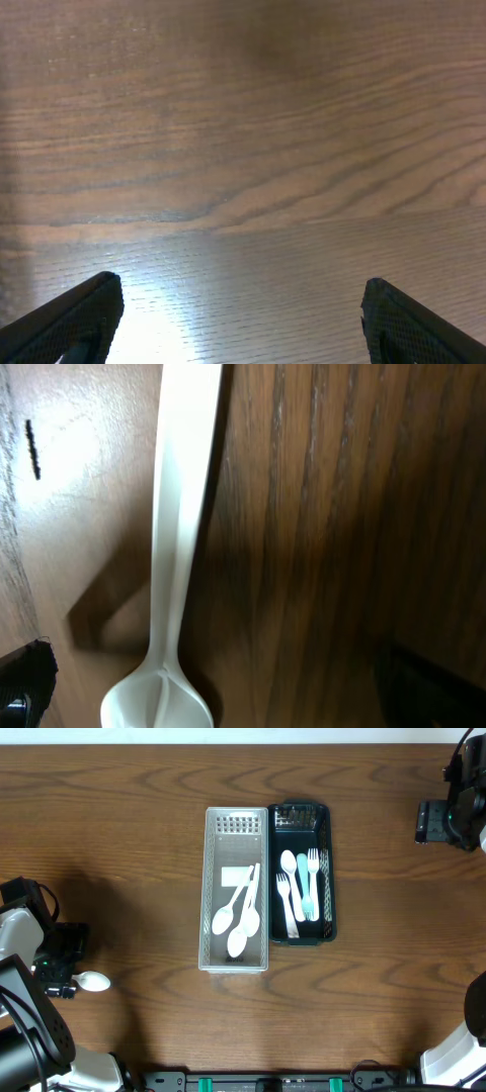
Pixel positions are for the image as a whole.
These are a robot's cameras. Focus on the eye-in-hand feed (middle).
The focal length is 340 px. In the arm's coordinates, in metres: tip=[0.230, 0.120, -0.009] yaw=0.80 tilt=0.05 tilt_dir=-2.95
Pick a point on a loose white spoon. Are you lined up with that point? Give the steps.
Loose white spoon: at (171, 551)
Spot straight below the gripper: (208, 647)
Offset right in the picture: about -0.009 m
Offset up in the picture: about 0.031 m
Picture right, in the arm's axes = (cos(yaw), sin(yaw)) = (cos(0.80), sin(0.80)) = (0.697, 0.717)
Picture up, in the arm's axes = (-sin(yaw), cos(yaw)) = (-0.717, 0.697)
Move = offset right * picture right + offset up * picture up = -0.009 * (0.697, 0.717) + 0.031 * (-0.717, 0.697) = (-0.028, 0.015) m
Target = tip + move = (0.230, 0.120) + (-0.028, 0.015) = (0.202, 0.135) m
Distance to move = sqrt((-0.028)^2 + 0.015^2) = 0.032 m
Lined up (within 0.02 m)? 0.032 >= 0.02, so no
